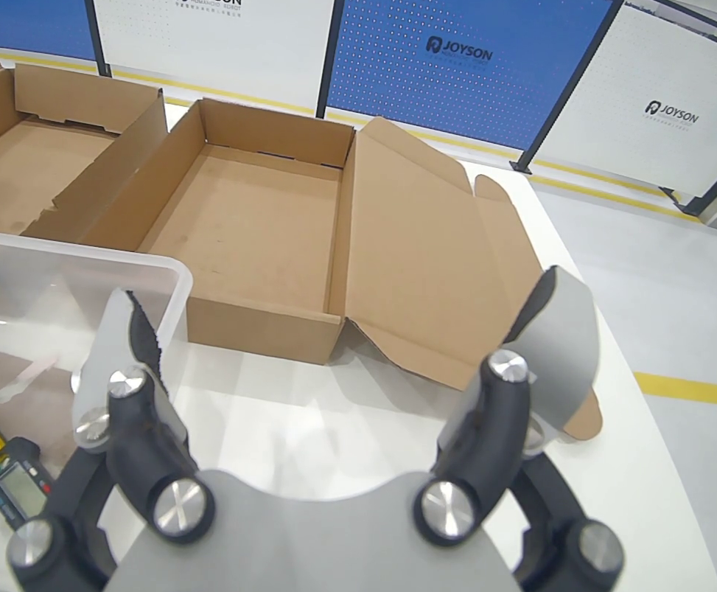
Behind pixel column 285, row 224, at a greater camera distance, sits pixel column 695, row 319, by 1353mm.
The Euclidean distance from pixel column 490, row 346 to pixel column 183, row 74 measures 2616mm.
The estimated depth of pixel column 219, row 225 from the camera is 378mm.
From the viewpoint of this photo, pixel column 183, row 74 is 2078mm away.
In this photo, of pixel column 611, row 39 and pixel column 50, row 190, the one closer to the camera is pixel column 50, row 190.
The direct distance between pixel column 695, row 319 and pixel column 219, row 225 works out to 2241mm.
